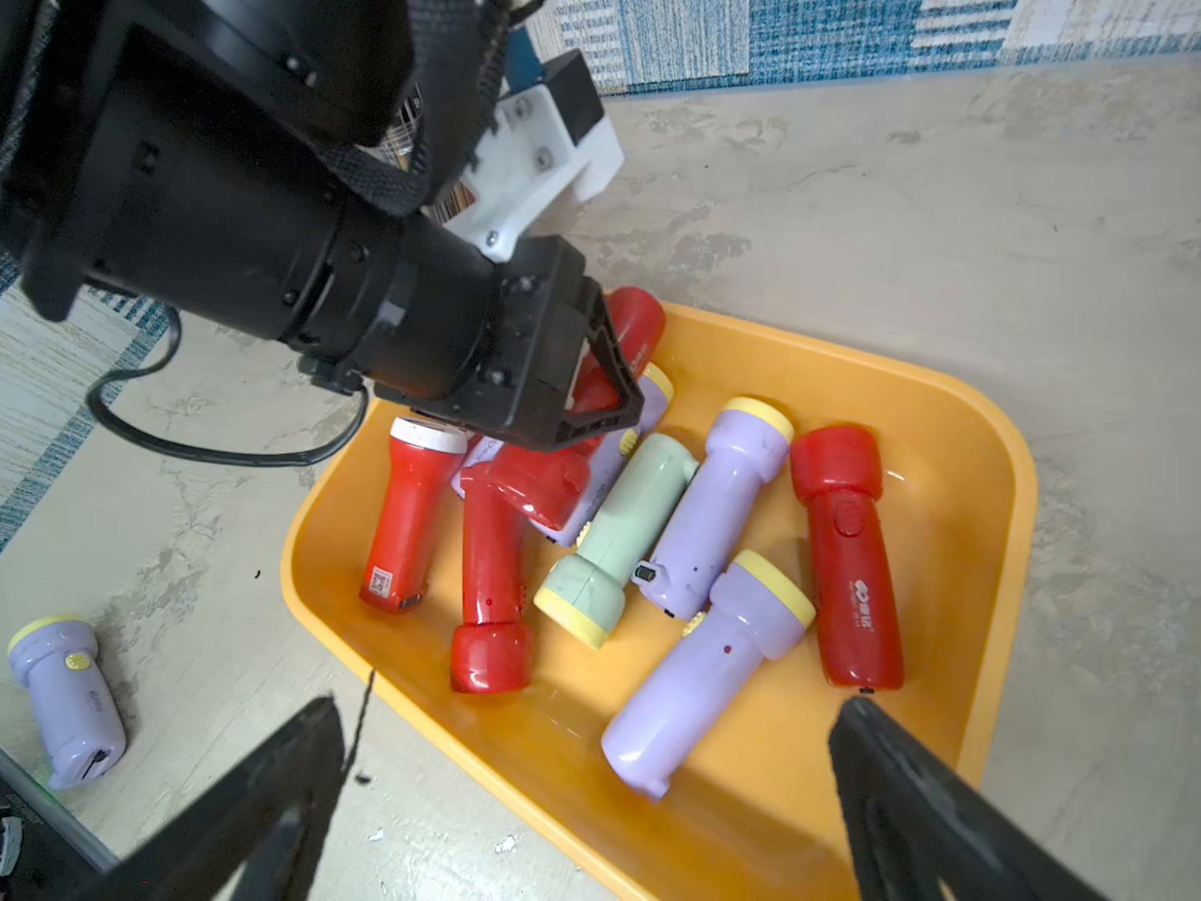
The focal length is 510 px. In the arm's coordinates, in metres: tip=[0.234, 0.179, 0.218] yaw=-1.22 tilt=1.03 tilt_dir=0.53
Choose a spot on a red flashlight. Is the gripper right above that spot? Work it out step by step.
Red flashlight: pixel (545, 484)
Going straight down, the gripper lands at: (701, 759)
Offset right in the picture ≈ -0.062 m
Offset up in the picture ≈ 0.116 m
Picture right, in the arm's axes = (cos(yaw), sin(yaw)) = (cos(-1.22), sin(-1.22)) = (0.344, -0.939)
Picture up, in the arm's axes = (-sin(yaw), cos(yaw)) = (0.939, 0.344)
Move = offset right × picture right + offset up × picture up = -0.062 × (0.344, -0.939) + 0.116 × (0.939, 0.344) = (0.088, 0.098) m
Target = tip + move = (0.234, 0.179) + (0.088, 0.098) = (0.322, 0.277) m
Length of the move = √(0.088² + 0.098²) = 0.132 m
Lined up (within 0.02 m)? 0.132 ≥ 0.02, so no
